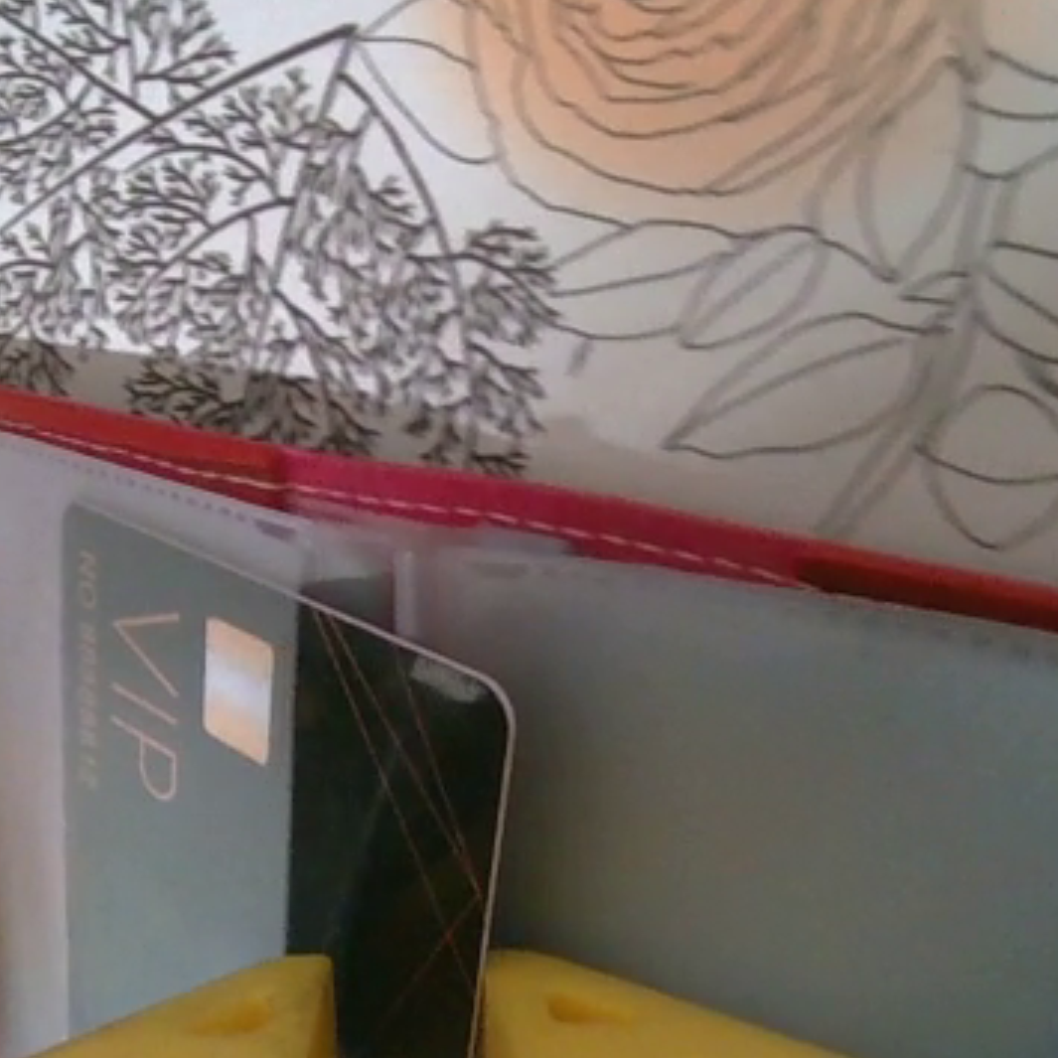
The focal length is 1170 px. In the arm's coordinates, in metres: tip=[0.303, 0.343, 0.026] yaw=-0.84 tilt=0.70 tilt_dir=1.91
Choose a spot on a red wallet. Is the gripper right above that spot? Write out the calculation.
Red wallet: pixel (621, 540)
Spot straight below the gripper: (433, 984)
Offset right in the picture ~ 0.014 m
Offset up in the picture ~ 0.038 m
Picture right, in the arm's axes = (cos(yaw), sin(yaw)) = (cos(-0.84), sin(-0.84)) = (0.667, -0.745)
Picture up, in the arm's axes = (-sin(yaw), cos(yaw)) = (0.745, 0.667)
Move = offset right * picture right + offset up * picture up = 0.014 * (0.667, -0.745) + 0.038 * (0.745, 0.667) = (0.038, 0.015) m
New position = tip + move = (0.303, 0.343) + (0.038, 0.015) = (0.341, 0.358) m
Distance to move = sqrt(0.038**2 + 0.015**2) = 0.041 m
Lined up (within 0.02 m)? 0.041 >= 0.02, so no
